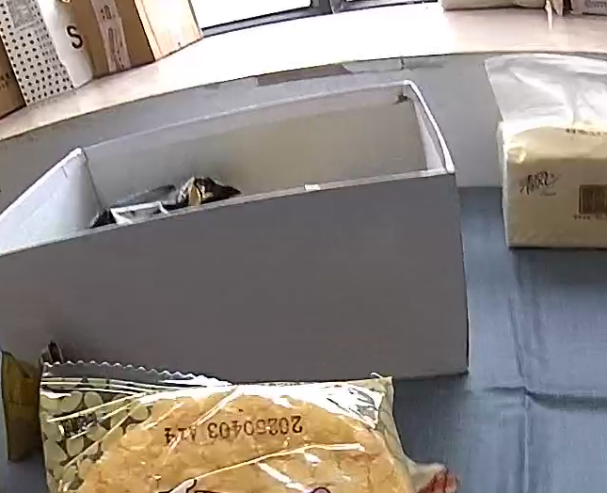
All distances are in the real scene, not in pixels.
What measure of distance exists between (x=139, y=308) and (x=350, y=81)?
1.064 ft

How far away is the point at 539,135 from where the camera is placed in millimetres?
404

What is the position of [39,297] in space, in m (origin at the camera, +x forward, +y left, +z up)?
(0.308, 0.151, -0.025)

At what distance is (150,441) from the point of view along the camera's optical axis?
0.359ft

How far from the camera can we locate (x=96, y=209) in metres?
0.497

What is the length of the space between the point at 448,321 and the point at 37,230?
296 millimetres

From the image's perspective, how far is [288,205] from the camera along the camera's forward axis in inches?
10.85

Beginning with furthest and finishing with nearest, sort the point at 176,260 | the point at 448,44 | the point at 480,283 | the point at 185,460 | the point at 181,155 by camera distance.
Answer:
the point at 448,44 > the point at 181,155 > the point at 480,283 > the point at 176,260 > the point at 185,460

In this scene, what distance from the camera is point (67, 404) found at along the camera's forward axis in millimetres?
117

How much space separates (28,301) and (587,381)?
0.322 meters

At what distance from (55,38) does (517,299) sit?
828 millimetres

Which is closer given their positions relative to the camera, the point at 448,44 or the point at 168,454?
the point at 168,454

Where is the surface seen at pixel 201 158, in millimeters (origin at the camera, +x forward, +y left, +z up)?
(479, 83, 75)

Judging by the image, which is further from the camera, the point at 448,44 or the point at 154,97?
the point at 154,97

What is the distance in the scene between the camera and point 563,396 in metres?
0.282

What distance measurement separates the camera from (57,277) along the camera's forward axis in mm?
301

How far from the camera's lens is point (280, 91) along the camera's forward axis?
1.816 ft

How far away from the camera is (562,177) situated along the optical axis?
1.264ft

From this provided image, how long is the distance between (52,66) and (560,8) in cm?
77.3

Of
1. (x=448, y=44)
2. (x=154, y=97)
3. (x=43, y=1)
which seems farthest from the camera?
(x=43, y=1)

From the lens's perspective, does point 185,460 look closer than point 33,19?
Yes

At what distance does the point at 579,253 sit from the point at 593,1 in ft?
1.582

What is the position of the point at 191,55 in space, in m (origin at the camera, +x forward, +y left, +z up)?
(0.853, 0.162, 0.301)
